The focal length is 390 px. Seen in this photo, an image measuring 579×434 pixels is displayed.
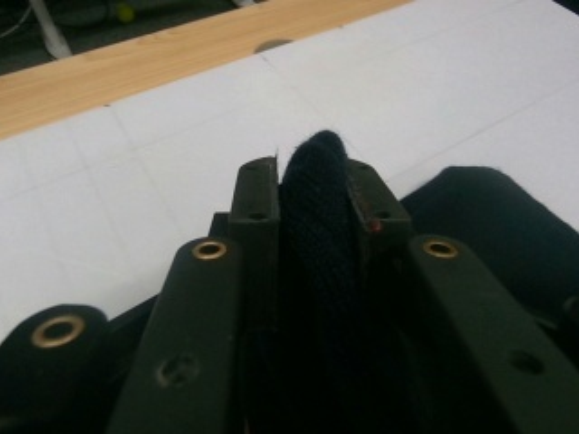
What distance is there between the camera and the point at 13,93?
29.4 cm

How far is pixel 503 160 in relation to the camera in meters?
0.258

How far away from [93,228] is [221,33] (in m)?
0.227

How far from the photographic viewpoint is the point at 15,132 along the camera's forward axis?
270 mm

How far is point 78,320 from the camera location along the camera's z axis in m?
0.064

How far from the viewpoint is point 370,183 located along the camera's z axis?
0.099m

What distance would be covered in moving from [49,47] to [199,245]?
157.5 cm

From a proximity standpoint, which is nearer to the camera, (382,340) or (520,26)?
(382,340)

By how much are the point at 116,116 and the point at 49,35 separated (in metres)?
1.358

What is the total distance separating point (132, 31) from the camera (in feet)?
4.865

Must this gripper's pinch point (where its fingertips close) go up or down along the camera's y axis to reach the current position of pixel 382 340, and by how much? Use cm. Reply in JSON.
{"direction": "down", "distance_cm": 3.2}

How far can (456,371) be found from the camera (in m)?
0.057

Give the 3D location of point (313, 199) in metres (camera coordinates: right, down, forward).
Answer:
(0.006, -0.004, 0.096)

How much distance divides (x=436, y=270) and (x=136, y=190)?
195 mm

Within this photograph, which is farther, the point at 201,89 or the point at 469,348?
the point at 201,89

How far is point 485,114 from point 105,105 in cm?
26.7

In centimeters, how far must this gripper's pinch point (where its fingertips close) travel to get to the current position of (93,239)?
14.7

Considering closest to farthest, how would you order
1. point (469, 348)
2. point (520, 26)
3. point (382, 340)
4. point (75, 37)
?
point (469, 348) < point (382, 340) < point (520, 26) < point (75, 37)

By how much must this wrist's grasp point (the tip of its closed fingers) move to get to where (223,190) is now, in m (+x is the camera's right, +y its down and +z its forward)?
(-0.042, -0.011, 0.123)

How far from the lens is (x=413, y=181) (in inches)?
9.54

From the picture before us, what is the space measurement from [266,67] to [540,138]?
0.658 ft

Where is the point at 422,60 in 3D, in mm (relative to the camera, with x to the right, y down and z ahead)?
(106, -125, 315)

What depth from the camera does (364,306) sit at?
0.087 metres

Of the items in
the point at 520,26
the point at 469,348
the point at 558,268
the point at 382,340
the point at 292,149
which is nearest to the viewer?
the point at 469,348

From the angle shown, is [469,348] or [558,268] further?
[558,268]

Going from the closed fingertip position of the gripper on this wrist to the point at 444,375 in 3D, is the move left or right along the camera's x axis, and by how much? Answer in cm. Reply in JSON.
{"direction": "right", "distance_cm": 2.1}

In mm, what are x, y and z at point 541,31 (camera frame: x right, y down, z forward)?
(223, -164, 348)
